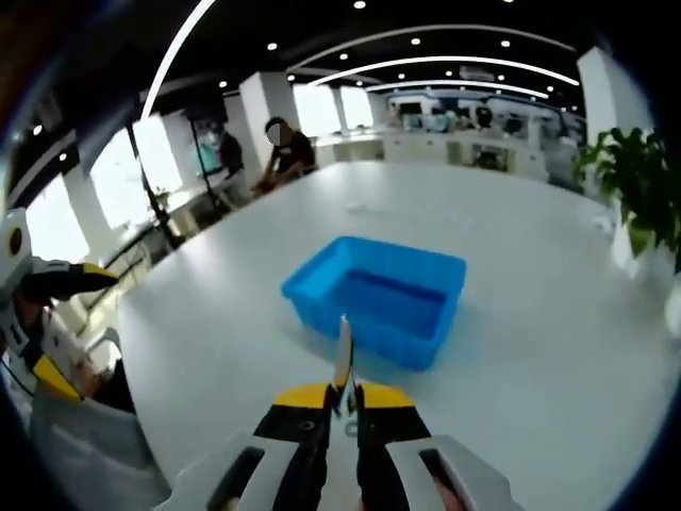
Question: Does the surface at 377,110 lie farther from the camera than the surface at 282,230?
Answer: Yes.

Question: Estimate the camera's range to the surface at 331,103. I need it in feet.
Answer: About 12.4 ft.

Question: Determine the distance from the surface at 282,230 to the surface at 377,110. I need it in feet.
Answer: Roughly 18.4 ft.

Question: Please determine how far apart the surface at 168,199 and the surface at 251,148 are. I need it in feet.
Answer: My estimate is 5.3 ft.

